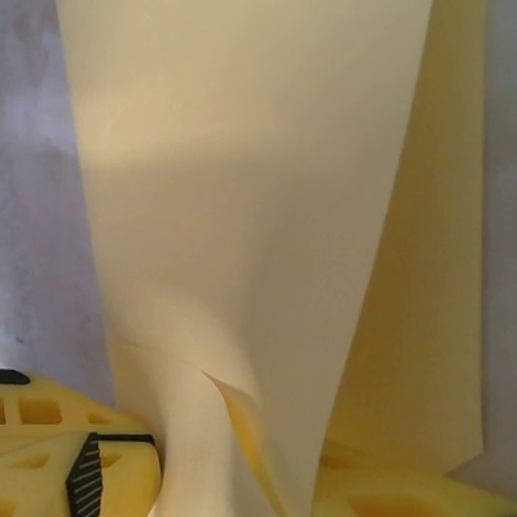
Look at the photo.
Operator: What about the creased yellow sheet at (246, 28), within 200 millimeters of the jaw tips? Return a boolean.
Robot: true
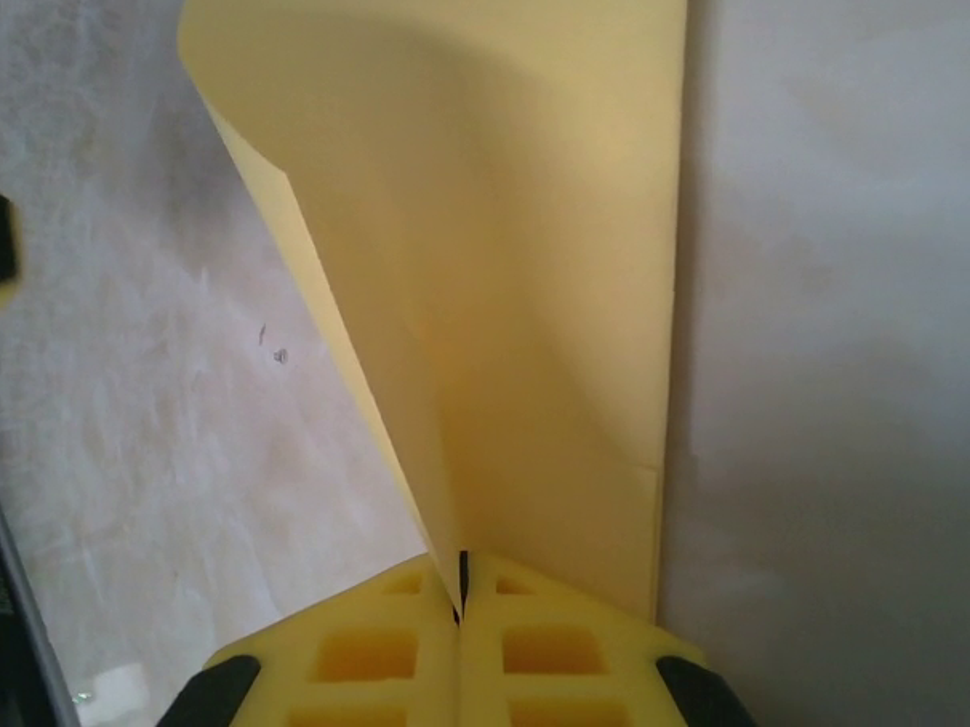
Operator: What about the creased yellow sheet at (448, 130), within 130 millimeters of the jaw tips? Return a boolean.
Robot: true
